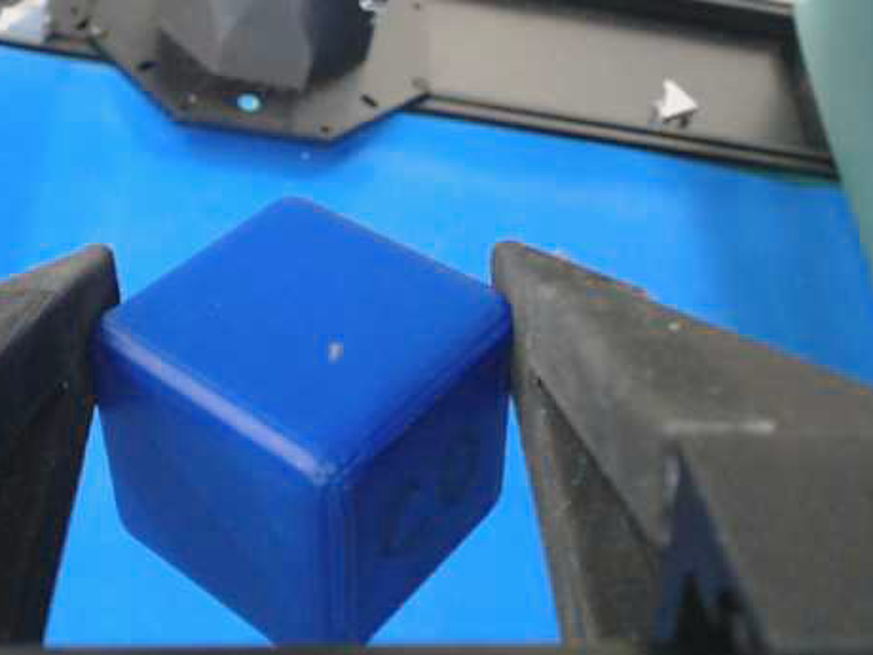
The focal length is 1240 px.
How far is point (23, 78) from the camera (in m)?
0.677
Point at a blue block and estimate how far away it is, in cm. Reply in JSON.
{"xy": [302, 388], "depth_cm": 13.5}
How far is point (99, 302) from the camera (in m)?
0.148
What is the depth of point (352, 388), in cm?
13.4
